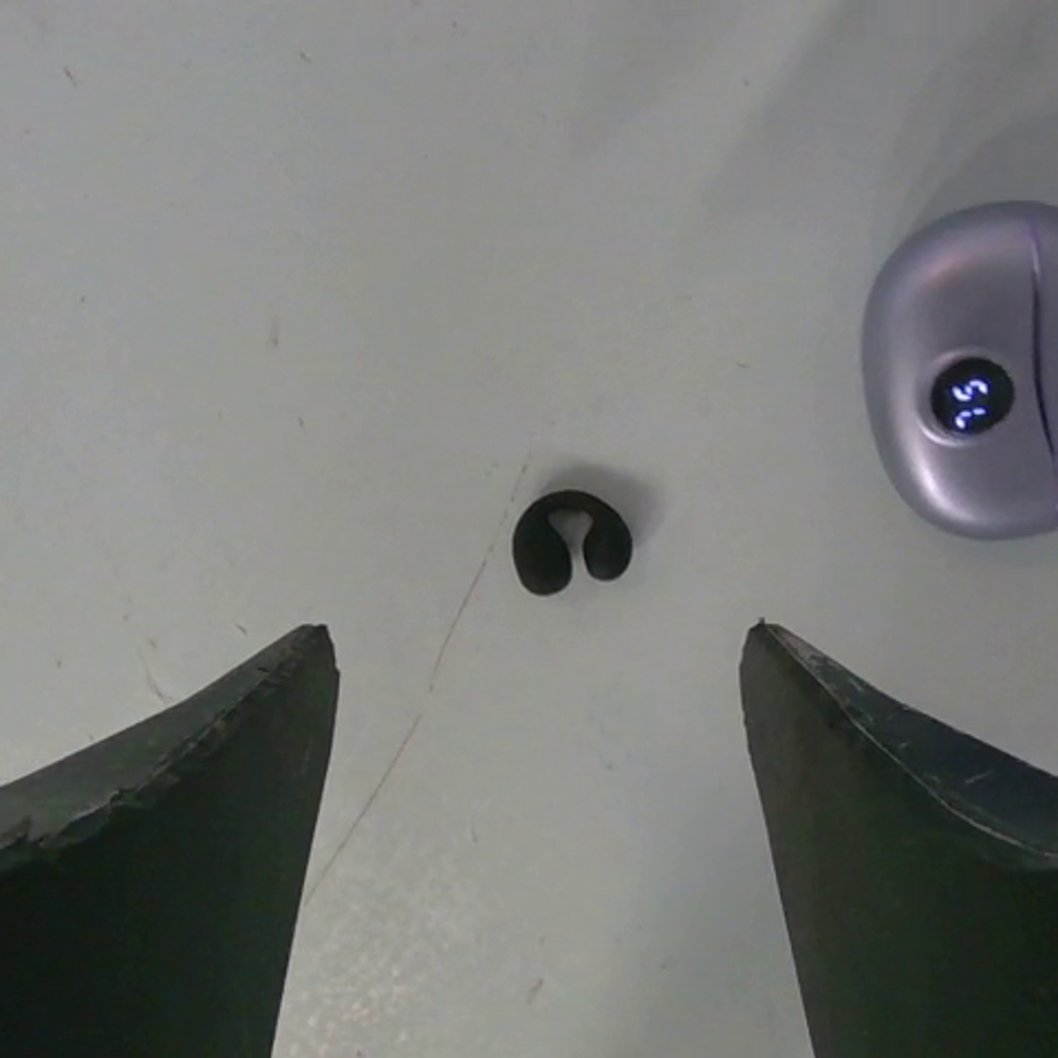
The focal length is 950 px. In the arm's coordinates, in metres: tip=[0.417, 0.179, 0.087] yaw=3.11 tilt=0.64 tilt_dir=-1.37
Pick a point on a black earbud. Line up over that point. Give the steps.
Black earbud: pixel (543, 556)
Spot straight below the gripper: (588, 534)
Error right in the picture ≈ -0.010 m
Error up in the picture ≈ -0.005 m
Picture right, in the arm's axes = (cos(yaw), sin(yaw)) = (cos(3.11), sin(3.11)) = (-1.000, 0.032)
Picture up, in the arm's axes = (-sin(yaw), cos(yaw)) = (-0.032, -1.000)
Move = error right · picture right + error up · picture up = -0.010 · (-1.000, 0.032) + (-0.005) · (-0.032, -1.000) = (0.010, 0.005) m
Goal = tip + move = (0.417, 0.179) + (0.010, 0.005) = (0.427, 0.184) m
Length of the move = √(0.010² + 0.005²) = 0.011 m
Lined up before the move (within 0.02 m)? 0.011 < 0.02, so yes
